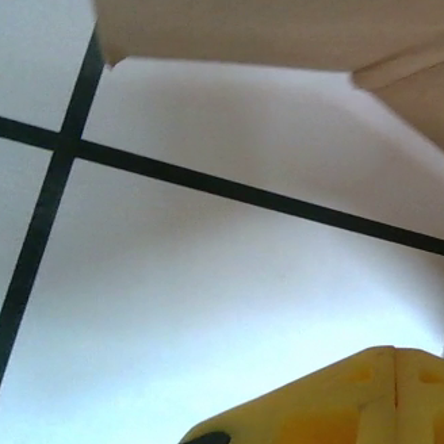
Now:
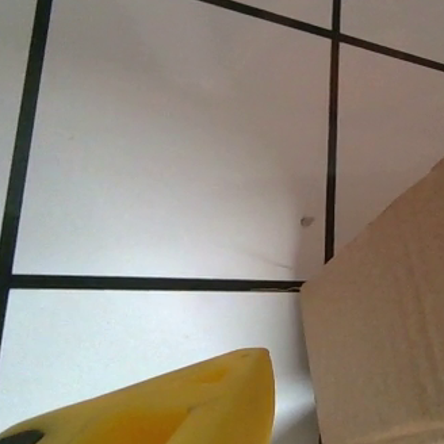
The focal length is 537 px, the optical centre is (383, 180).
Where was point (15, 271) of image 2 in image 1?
[86, 136]
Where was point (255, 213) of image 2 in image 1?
[404, 134]
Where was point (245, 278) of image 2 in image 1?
[373, 218]
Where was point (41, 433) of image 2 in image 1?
on the gripper
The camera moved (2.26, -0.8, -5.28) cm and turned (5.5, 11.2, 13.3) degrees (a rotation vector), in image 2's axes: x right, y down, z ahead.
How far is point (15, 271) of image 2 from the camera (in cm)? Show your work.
Same point in image 1: (86, 136)
Lens distortion: too large to triangulate
Estimated depth ≈ 14.6 cm
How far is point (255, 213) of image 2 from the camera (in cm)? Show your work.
Same point in image 1: (404, 134)
Lens distortion: small
Corrected for the turn = (404, 134) rotated by (-5.5, -11.2, -13.3) degrees = (294, 194)
Shift in x = 294 − 255 = 39 px
Pixels from centre = 294 − 383 = -89 px
Depth = (focal length × move right − pixels from centre × move ahead) / shift = (537 × 2.26 − (-89) × (-5.28)) / 39 = (1213.62 − 469.92) / 39 = 743.7 / 39 = 19.1 cm
